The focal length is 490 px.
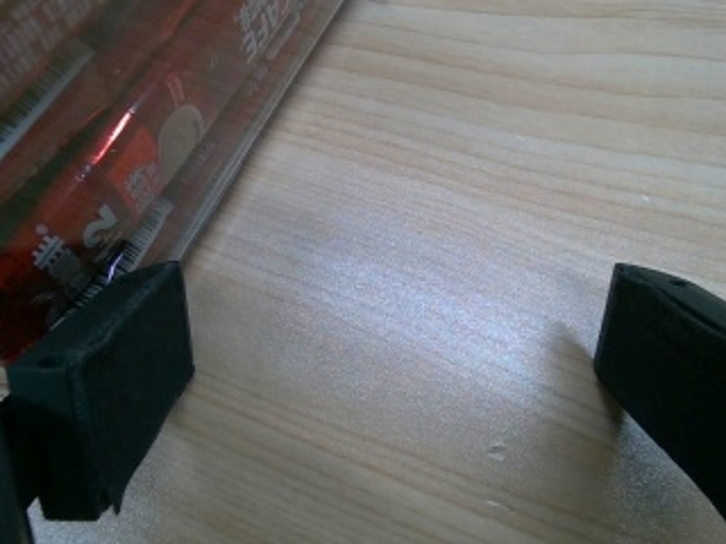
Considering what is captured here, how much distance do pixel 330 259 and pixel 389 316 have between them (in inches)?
0.95

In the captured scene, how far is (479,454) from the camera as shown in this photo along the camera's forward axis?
11.7 centimetres

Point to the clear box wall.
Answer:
(41, 171)

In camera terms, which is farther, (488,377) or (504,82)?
(504,82)

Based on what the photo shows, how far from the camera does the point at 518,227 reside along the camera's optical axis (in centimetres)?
14.2

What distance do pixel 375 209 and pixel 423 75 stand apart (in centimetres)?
5.6

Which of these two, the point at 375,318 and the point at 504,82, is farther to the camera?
the point at 504,82

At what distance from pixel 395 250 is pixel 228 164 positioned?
5.7 centimetres

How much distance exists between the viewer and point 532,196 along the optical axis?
0.478 ft

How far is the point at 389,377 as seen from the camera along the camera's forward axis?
4.96 inches

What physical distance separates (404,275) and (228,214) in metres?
0.058

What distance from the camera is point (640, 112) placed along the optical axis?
157 mm

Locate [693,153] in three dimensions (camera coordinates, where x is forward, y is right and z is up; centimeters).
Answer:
(14.9, 9.9, 3.6)

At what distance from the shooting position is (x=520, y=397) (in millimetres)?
122

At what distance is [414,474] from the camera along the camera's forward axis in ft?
0.380

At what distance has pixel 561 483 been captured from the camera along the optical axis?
11.3 cm

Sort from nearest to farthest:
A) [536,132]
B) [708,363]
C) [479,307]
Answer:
[708,363] < [479,307] < [536,132]

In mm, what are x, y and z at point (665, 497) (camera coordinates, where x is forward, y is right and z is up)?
(111, 67, -50)
